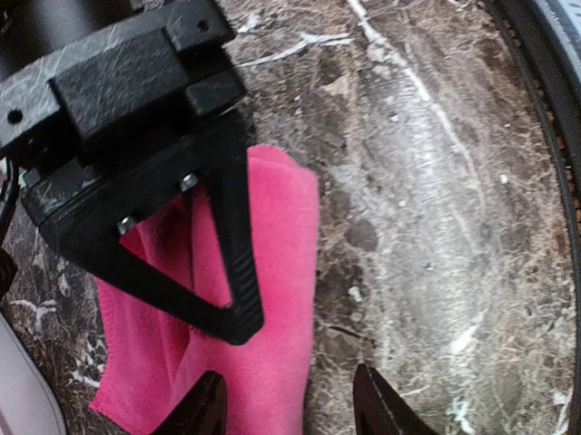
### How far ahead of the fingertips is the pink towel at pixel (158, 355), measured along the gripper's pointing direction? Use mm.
roughly 43 mm

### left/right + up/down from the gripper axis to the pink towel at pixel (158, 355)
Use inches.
left by 2.8 in and down by 1.7 in

